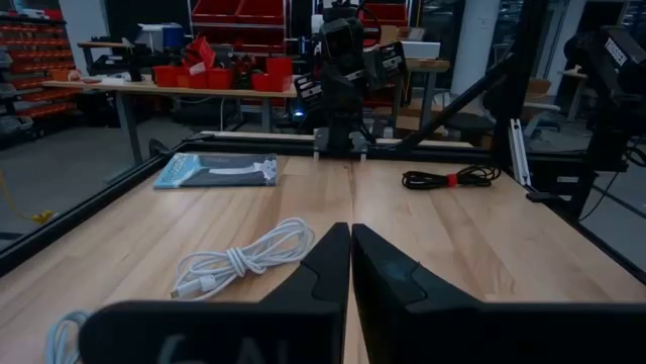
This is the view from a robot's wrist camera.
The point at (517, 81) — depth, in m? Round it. approximately 0.69m
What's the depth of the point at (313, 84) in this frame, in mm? approximately 538mm
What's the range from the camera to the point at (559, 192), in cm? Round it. approximately 77cm
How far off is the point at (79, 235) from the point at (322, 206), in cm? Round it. approximately 35cm
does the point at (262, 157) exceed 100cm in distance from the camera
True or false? false
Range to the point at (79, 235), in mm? approximately 438mm
